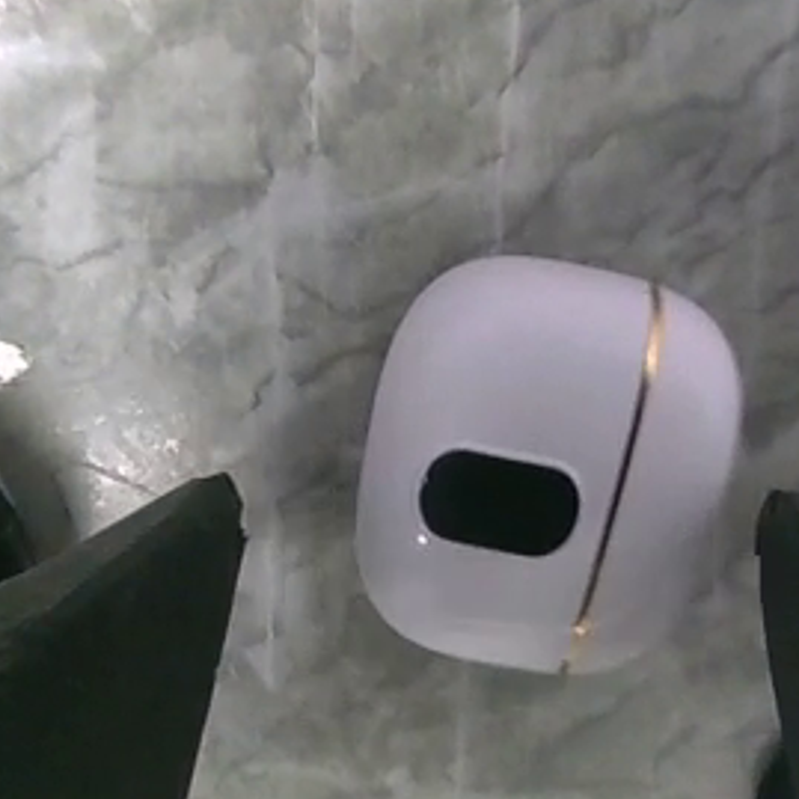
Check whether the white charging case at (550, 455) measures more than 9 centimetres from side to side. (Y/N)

N

